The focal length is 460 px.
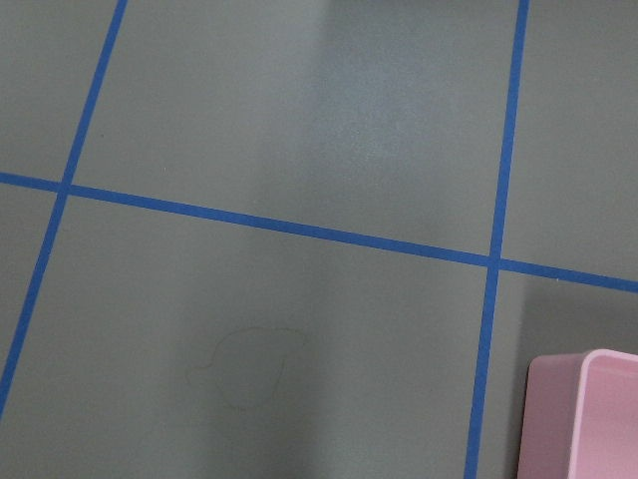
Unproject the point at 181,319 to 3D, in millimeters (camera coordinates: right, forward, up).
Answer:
(-123, 409, -72)

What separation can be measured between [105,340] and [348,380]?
0.217m

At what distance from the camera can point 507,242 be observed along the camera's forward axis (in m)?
0.415

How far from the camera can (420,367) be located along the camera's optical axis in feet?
1.300

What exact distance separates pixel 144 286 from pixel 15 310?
117 mm

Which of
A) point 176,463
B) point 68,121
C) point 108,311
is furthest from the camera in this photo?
point 68,121

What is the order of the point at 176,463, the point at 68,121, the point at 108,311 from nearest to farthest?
the point at 176,463 → the point at 108,311 → the point at 68,121

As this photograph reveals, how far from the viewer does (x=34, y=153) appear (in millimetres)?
442

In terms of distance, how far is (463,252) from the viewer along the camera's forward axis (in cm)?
41.4

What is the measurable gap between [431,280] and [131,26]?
38.8cm

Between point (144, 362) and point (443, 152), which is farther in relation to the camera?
point (443, 152)

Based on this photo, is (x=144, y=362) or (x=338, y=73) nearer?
(x=144, y=362)

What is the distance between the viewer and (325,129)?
0.439 meters

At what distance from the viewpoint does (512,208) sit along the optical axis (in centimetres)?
42.1

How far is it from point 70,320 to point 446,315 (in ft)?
1.093

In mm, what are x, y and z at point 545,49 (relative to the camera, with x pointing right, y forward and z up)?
(221, 450, 185)

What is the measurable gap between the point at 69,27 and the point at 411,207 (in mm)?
389

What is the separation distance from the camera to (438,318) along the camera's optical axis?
1.325 ft

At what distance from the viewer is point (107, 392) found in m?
0.398

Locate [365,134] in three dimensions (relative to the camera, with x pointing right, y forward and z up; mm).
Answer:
(43, 438, 99)

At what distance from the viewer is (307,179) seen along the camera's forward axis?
431mm

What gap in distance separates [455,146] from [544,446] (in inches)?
10.25
